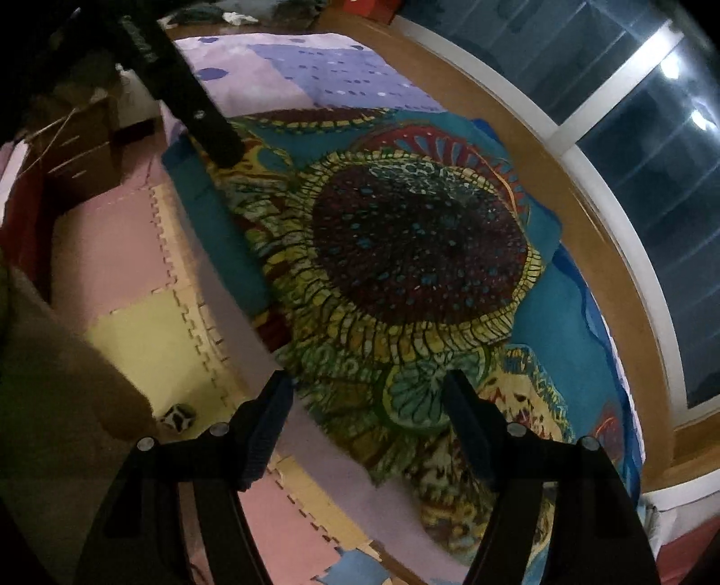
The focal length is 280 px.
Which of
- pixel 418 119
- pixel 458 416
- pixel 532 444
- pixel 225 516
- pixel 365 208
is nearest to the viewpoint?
pixel 225 516

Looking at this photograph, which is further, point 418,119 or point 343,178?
point 418,119

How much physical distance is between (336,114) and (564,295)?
33.9 cm

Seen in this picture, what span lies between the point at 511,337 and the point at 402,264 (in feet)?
0.38

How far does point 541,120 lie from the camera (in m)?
0.38

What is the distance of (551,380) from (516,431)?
7.83 inches

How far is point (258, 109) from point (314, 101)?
86 millimetres

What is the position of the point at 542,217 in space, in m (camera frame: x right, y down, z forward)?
(0.265, -0.122, 0.325)

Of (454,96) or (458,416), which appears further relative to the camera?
(454,96)

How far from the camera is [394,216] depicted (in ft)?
0.69

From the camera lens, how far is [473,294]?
20.6 cm

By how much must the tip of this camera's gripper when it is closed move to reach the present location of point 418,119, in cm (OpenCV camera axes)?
(7.3, -26.9, 16.4)

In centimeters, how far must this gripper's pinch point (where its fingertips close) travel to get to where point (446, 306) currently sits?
9.2

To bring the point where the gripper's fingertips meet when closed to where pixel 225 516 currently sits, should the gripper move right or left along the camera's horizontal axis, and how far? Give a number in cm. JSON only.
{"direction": "left", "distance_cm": 3.4}

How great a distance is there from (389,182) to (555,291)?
0.23 m

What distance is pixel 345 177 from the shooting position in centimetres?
21.1

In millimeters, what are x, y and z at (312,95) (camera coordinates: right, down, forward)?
(-64, -276, 292)

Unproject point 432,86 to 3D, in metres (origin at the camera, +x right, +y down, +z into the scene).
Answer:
(0.146, -0.434, 0.419)

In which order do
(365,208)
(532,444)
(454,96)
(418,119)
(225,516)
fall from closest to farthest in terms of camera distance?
1. (225,516)
2. (532,444)
3. (365,208)
4. (418,119)
5. (454,96)

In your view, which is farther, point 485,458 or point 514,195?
point 514,195

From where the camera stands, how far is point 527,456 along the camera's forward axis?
6.3 cm

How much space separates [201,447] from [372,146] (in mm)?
270

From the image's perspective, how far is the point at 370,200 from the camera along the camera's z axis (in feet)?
0.69

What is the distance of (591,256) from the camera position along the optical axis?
1.118 ft

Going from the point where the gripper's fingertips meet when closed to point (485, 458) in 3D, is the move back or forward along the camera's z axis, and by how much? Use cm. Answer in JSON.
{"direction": "back", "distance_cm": 5.8}

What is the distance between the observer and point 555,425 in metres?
0.20

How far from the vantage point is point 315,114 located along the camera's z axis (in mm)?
228
